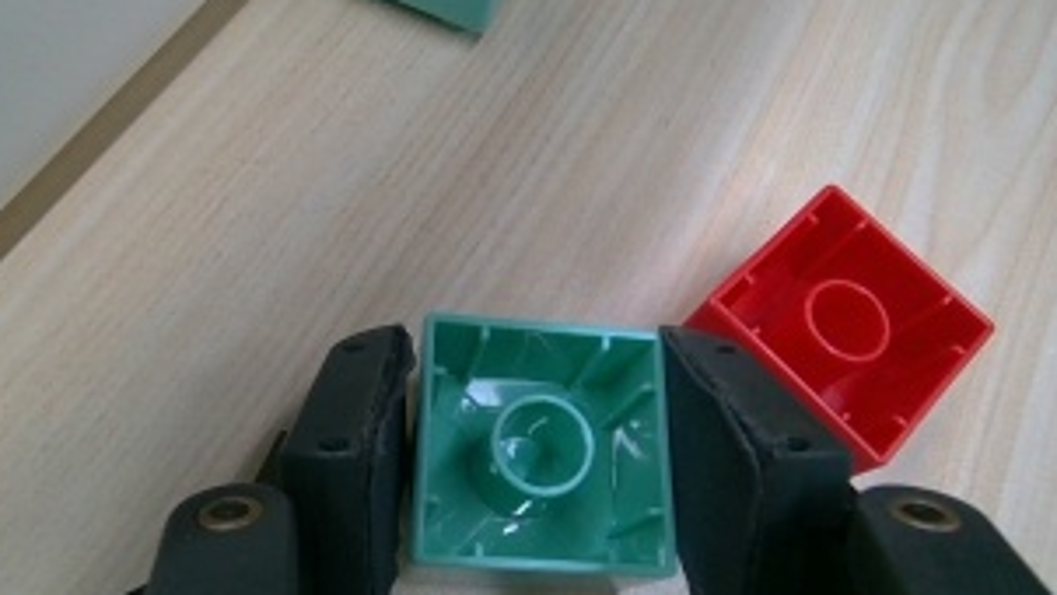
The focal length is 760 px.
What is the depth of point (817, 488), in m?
0.060
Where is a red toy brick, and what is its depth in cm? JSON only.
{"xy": [859, 327], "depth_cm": 11.2}
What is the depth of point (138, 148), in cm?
12.7
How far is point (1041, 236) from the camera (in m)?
0.147
